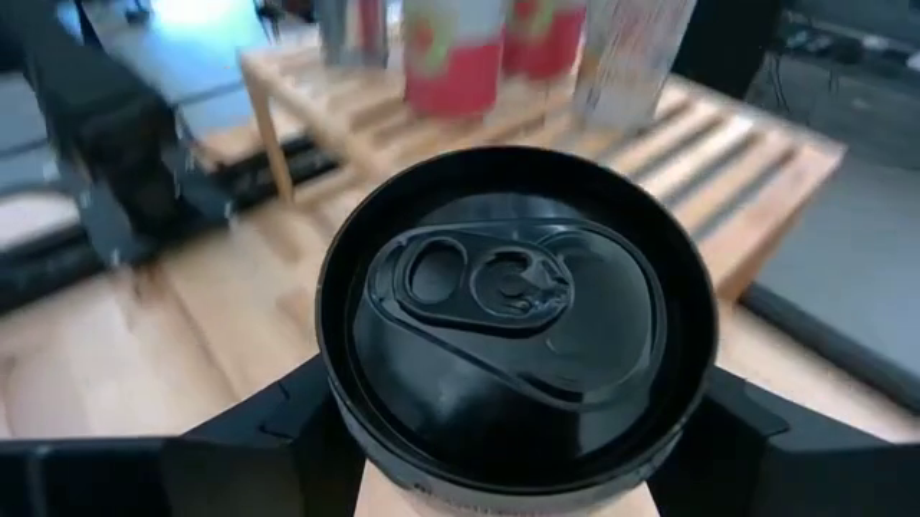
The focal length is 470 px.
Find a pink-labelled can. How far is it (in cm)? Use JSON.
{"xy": [452, 28], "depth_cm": 27.6}
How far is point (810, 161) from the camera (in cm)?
30.8
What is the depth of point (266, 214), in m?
0.501
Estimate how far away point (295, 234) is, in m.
0.482
